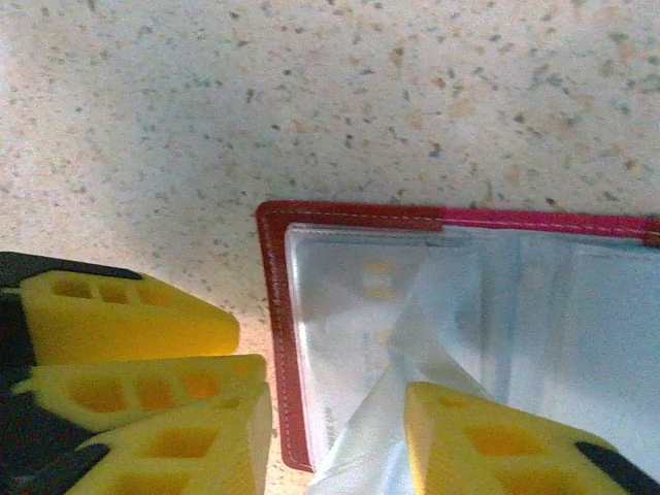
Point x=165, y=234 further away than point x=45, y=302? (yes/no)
Yes
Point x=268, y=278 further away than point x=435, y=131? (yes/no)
Yes
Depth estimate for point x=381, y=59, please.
10.1 centimeters
